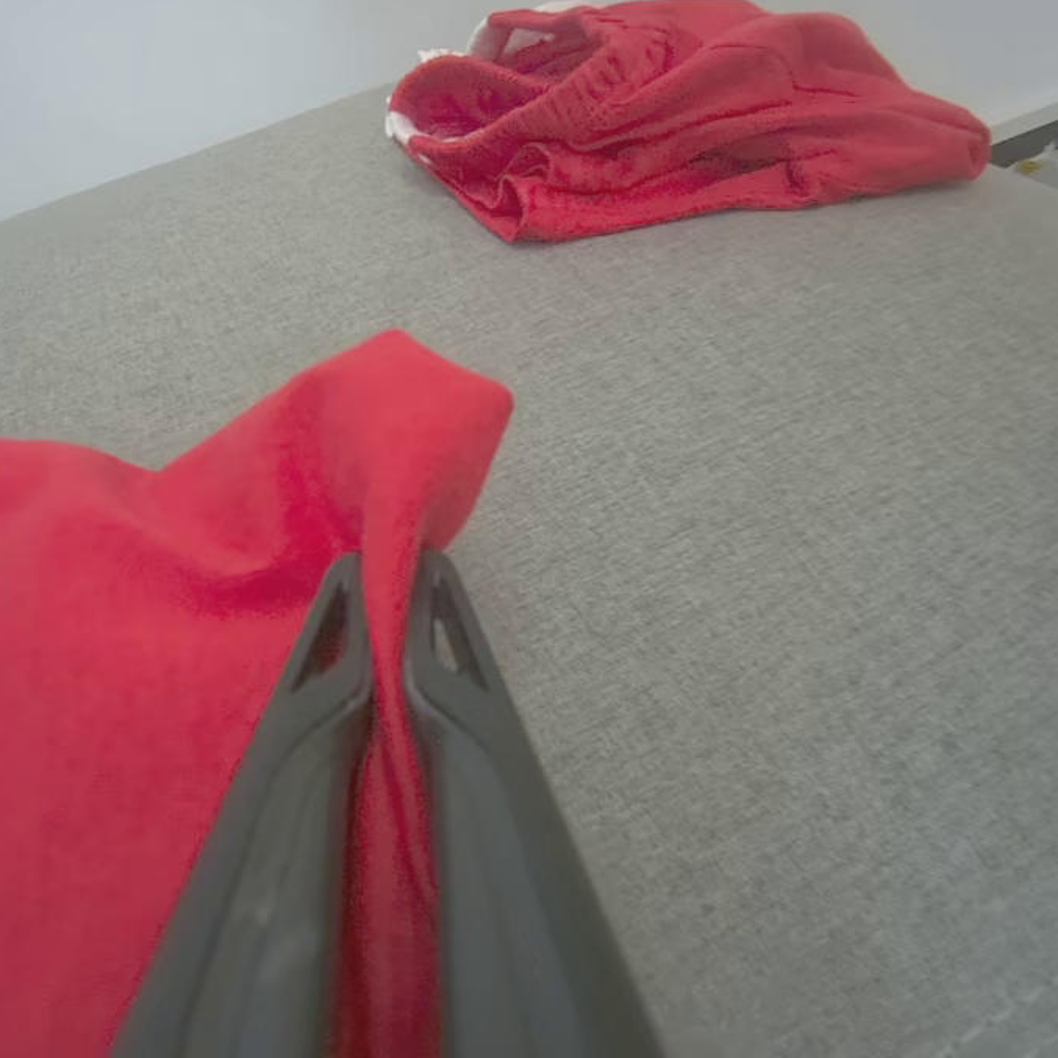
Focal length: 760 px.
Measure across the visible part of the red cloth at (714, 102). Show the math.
Actual span: about 16.9 cm
Opposite edges: (402, 142), (900, 79)
Span in pixels = sqrt((900 - 402)^2 + (142 - 79)^2) = 502 px
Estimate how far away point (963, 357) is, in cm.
19.0
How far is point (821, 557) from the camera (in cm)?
15.9
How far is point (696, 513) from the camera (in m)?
0.170
